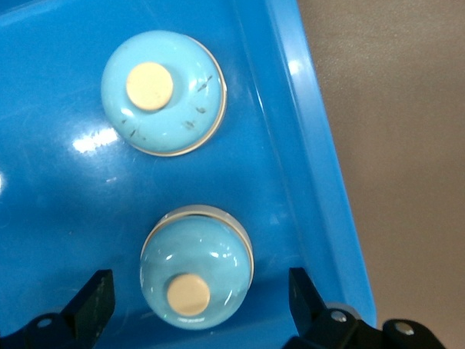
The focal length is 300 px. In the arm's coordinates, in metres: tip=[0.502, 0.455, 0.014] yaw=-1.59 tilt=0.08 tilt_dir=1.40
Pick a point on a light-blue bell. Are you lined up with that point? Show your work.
Light-blue bell: pixel (196, 268)
Where the gripper would land: (201, 273)
Gap right in the picture ≈ 0.002 m
Gap up in the picture ≈ 0.013 m
Picture right, in the arm's axes = (cos(yaw), sin(yaw)) = (cos(-1.59), sin(-1.59)) = (-0.019, -1.000)
Picture up, in the arm's axes = (-sin(yaw), cos(yaw)) = (1.000, -0.019)
Move = gap right * picture right + gap up * picture up = 0.002 * (-0.019, -1.000) + 0.013 * (1.000, -0.019) = (0.013, -0.002) m
Goal = tip + move = (0.502, 0.455) + (0.013, -0.002) = (0.515, 0.453) m
Distance to move = sqrt(0.013^2 + (-0.002)^2) = 0.013 m
Lined up (within 0.02 m)? 0.013 < 0.02, so yes
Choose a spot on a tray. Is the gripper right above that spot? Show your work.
Tray: pixel (51, 211)
Where the gripper would land: (201, 273)
Gap right in the picture ≈ -0.093 m
Gap up in the picture ≈ 0.031 m
Picture right, in the arm's axes = (cos(yaw), sin(yaw)) = (cos(-1.59), sin(-1.59)) = (-0.019, -1.000)
Picture up, in the arm's axes = (-sin(yaw), cos(yaw)) = (1.000, -0.019)
Move = gap right * picture right + gap up * picture up = -0.093 * (-0.019, -1.000) + 0.031 * (1.000, -0.019) = (0.033, 0.092) m
Goal = tip + move = (0.502, 0.455) + (0.033, 0.092) = (0.535, 0.547) m
Distance to move = sqrt(0.033^2 + 0.092^2) = 0.098 m
Lined up (within 0.02 m)? 0.098 >= 0.02, so no
